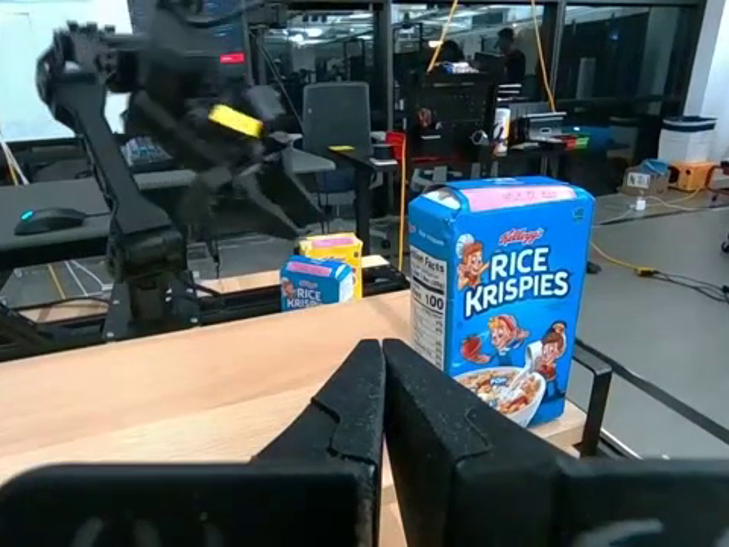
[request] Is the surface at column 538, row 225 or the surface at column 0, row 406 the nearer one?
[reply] the surface at column 538, row 225
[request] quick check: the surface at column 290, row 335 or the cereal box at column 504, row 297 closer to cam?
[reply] the cereal box at column 504, row 297
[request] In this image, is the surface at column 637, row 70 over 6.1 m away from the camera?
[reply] no
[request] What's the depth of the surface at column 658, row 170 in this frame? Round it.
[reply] 4.8 m
